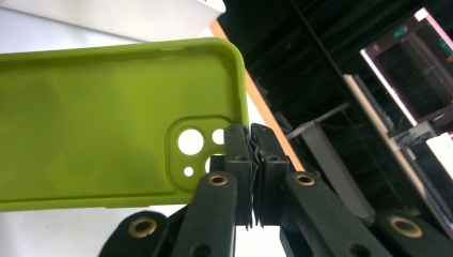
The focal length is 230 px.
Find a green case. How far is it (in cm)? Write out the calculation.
Location: (100, 104)
Opposite edges: (116, 46), (126, 205)
Size in the image = √((126 − 116)² + (205 − 46)²) = 159 px
Physical size ≈ 6.6 cm
Distance from the camera = focal length × physical size / size in the image = 230 × 6.6 / 159 = 9.5 cm
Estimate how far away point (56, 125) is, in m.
0.098
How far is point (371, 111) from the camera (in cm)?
113.4
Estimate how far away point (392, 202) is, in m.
1.683
